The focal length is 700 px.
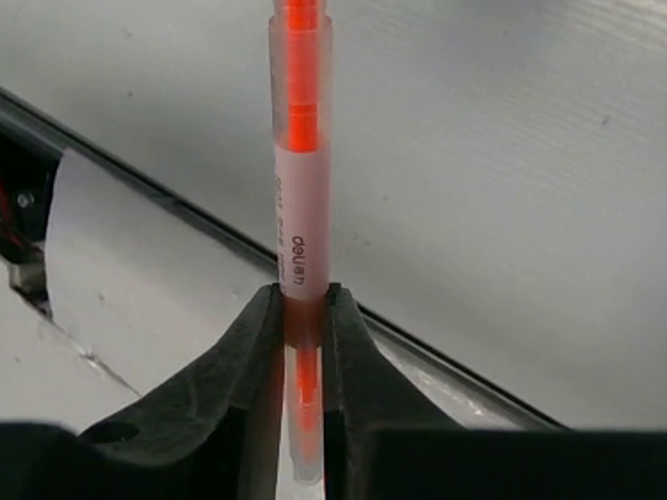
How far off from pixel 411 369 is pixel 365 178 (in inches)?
4.03

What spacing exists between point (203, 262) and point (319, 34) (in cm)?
34.4

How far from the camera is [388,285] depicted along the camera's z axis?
37.3 centimetres

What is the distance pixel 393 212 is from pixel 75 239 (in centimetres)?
26.7

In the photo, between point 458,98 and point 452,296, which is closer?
point 458,98

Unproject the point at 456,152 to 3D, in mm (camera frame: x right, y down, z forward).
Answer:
(59, -48, 337)

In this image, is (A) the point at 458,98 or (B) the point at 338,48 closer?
(A) the point at 458,98

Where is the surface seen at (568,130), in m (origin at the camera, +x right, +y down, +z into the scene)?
(0.103, -0.053, 0.304)

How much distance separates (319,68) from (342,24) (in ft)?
0.863

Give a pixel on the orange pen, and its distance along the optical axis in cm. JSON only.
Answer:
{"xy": [297, 130], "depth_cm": 11.5}

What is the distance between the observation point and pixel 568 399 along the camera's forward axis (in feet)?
1.075

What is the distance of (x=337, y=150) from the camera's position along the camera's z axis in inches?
14.79

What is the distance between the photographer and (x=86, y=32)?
477 mm

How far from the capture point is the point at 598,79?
293 mm

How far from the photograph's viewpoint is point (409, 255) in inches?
14.27

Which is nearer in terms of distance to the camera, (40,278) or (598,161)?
(598,161)

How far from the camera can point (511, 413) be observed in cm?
34.3

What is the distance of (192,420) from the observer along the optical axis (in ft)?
0.256
